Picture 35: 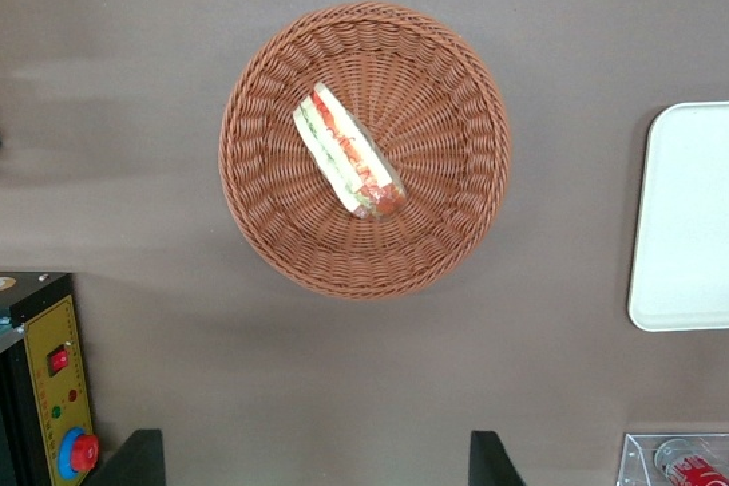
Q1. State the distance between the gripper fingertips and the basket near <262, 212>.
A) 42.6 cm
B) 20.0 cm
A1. A) 42.6 cm

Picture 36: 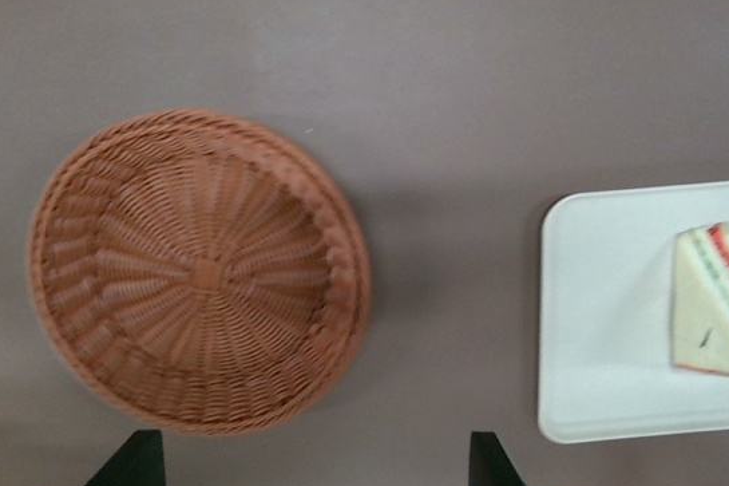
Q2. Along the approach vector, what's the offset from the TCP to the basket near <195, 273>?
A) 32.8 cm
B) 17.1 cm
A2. A) 32.8 cm

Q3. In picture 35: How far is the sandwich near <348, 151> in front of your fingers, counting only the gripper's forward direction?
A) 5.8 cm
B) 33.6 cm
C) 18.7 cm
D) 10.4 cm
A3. B) 33.6 cm

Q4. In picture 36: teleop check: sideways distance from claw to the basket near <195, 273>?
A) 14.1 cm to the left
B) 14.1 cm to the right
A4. A) 14.1 cm to the left

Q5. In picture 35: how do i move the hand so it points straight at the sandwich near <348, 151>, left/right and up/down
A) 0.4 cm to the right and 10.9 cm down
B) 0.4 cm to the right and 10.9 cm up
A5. B) 0.4 cm to the right and 10.9 cm up

